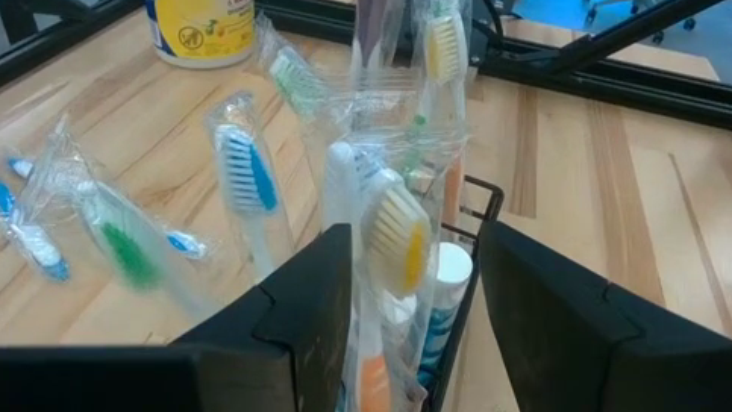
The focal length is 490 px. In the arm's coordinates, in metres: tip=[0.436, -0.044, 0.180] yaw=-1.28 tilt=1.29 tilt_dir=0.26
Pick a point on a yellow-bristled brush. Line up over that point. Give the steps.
Yellow-bristled brush: pixel (397, 235)
Where the gripper would land: (421, 234)
Offset right in the picture ≈ -0.005 m
Offset up in the picture ≈ 0.000 m
Picture right, in the arm's axes = (cos(yaw), sin(yaw)) = (cos(-1.28), sin(-1.28)) = (0.287, -0.958)
Picture up, in the arm's axes = (-sin(yaw), cos(yaw)) = (0.958, 0.287)
Move = offset right × picture right + offset up × picture up = -0.005 × (0.287, -0.958) + 0.000 × (0.958, 0.287) = (-0.001, 0.005) m
Goal = tip + move = (0.436, -0.044) + (-0.001, 0.005) = (0.435, -0.039) m
Distance to move = √((-0.001)² + 0.005²) = 0.005 m
Lined up before moving (within 0.02 m)? 0.005 < 0.02, so yes
